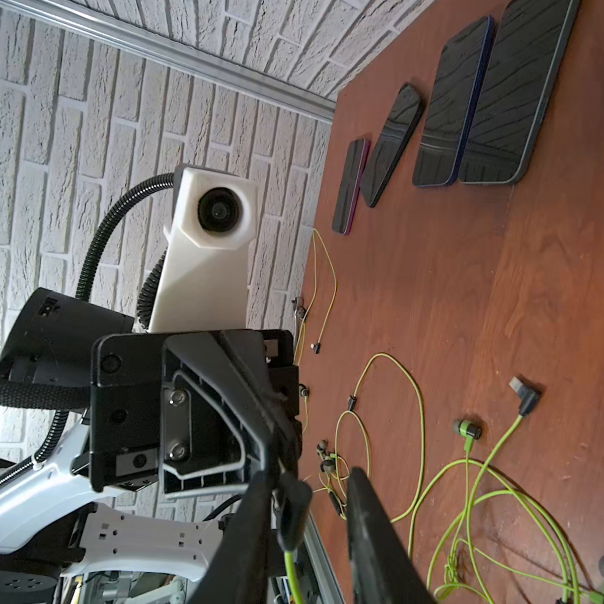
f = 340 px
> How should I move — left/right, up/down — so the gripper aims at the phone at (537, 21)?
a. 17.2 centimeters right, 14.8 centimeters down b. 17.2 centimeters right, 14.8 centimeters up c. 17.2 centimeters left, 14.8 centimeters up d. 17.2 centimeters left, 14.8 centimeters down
b
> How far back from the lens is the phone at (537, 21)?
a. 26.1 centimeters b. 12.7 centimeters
a
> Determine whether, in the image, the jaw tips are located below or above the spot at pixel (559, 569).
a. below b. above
b
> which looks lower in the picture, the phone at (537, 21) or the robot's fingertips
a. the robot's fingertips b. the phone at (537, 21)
a
